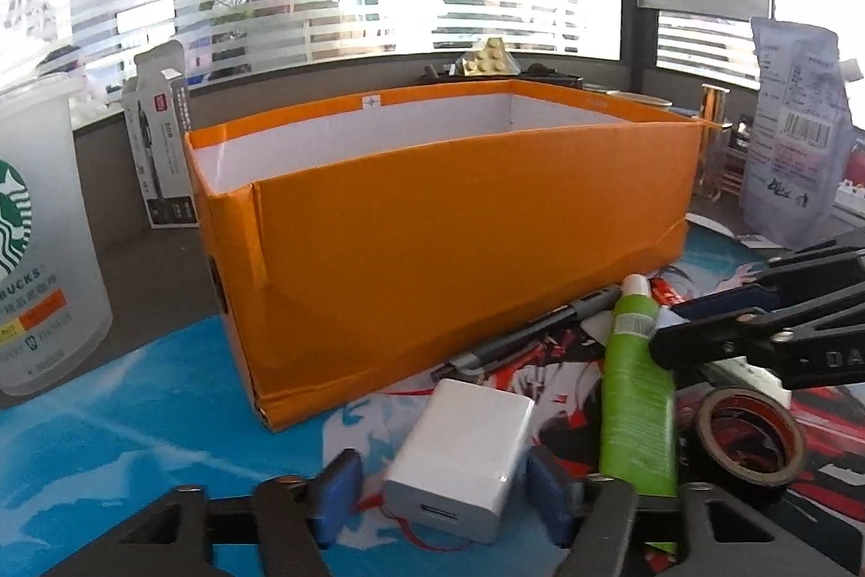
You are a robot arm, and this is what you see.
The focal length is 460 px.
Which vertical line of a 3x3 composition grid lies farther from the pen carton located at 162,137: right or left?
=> Right.
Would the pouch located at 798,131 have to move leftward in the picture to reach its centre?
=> Yes.
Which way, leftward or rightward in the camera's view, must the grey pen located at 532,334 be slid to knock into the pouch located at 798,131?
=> Rightward.
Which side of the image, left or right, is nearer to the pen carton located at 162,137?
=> Left.
